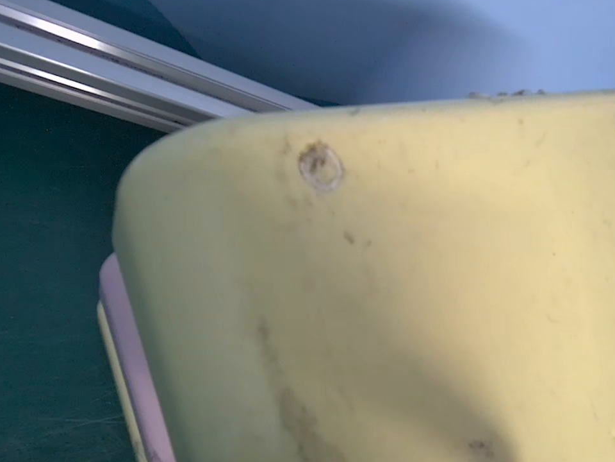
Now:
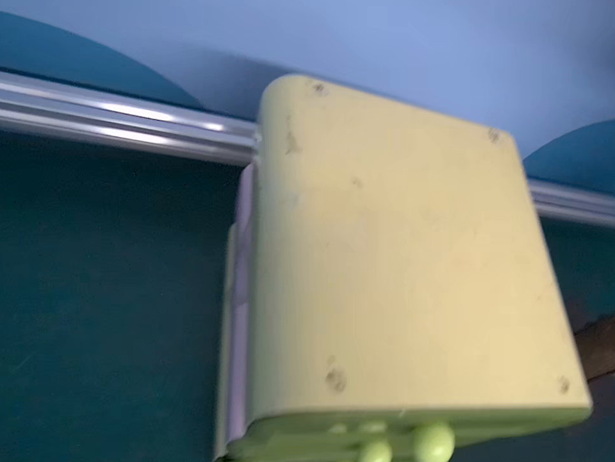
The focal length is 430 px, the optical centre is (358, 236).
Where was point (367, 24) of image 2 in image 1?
out of view
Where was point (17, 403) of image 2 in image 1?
out of view
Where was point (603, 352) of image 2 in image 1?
out of view
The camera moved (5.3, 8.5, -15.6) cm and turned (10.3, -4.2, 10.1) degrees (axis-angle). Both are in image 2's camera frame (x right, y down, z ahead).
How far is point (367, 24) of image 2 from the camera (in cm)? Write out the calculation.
Match in image 1: out of view, so can't triangulate
Depth by eye: about 40.0 cm
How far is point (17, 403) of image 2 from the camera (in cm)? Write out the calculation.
Match in image 1: out of view, so can't triangulate
Depth by eye: about 31.7 cm
